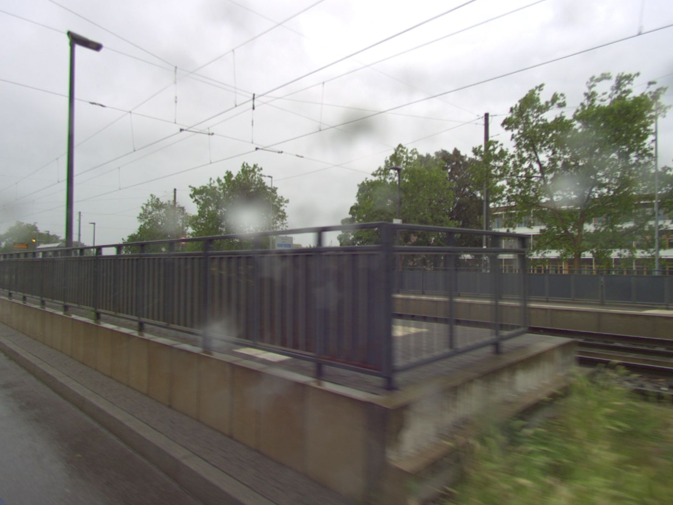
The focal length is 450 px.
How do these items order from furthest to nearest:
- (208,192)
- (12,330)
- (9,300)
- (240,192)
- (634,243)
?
(240,192), (208,192), (634,243), (9,300), (12,330)

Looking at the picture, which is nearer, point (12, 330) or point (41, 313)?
point (41, 313)

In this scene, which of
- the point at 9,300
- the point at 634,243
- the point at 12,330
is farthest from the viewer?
the point at 634,243

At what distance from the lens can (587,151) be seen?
73.9ft

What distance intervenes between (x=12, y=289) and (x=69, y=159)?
3.89 metres

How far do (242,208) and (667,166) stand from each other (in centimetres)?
3449

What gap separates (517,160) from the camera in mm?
25776

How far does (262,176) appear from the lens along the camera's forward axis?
51505 mm

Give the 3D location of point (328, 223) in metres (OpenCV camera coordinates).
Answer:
(-0.05, -0.18, 2.93)

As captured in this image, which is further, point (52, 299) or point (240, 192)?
point (240, 192)

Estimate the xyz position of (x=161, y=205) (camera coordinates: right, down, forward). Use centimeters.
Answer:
(-2538, -655, 6517)

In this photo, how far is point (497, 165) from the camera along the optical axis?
27.7 m

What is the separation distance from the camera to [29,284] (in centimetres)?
857

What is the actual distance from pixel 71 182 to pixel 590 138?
22.6m

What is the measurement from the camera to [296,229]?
1744 inches

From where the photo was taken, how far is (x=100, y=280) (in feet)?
19.1

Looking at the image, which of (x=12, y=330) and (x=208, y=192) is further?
(x=208, y=192)

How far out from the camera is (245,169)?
163ft

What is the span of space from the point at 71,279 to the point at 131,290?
227cm

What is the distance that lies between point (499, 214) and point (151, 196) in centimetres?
4878

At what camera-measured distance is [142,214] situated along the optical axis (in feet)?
211

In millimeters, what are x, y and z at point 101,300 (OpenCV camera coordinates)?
(-2990, 591, 5708)

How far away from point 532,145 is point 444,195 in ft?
26.7
